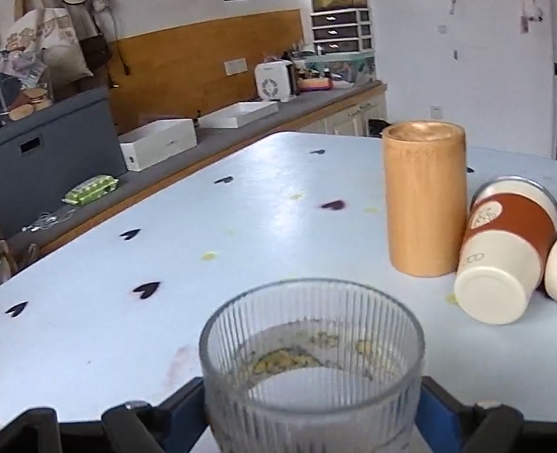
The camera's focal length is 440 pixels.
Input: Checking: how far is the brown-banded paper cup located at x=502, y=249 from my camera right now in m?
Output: About 0.28 metres
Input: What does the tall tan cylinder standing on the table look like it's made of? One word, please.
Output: Wood
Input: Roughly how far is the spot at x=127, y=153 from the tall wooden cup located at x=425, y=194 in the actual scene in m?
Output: About 1.47 metres
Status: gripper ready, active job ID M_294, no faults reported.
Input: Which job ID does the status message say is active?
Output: Job ID M_294
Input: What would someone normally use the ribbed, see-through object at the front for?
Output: Holding drinks
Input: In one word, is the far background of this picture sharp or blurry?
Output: Blurry
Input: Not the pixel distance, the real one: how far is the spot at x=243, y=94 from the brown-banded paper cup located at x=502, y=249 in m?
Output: About 2.43 metres
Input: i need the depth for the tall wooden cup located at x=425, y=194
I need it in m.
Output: About 0.33 metres
